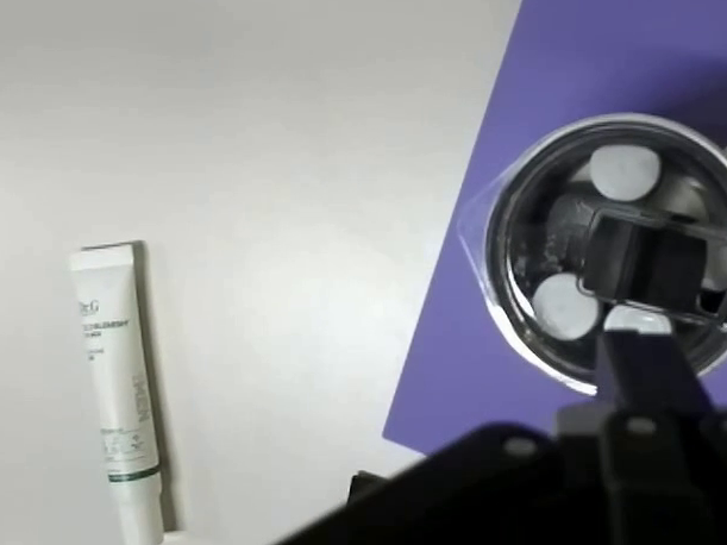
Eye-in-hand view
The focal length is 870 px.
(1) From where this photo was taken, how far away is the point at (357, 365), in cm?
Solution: 39.8cm
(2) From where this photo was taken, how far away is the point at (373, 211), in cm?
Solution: 38.7cm
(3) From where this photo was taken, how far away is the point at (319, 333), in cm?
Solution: 40.3cm
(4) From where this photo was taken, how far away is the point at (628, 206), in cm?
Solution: 25.7cm
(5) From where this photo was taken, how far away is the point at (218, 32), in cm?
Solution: 40.2cm
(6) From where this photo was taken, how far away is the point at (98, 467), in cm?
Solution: 45.4cm
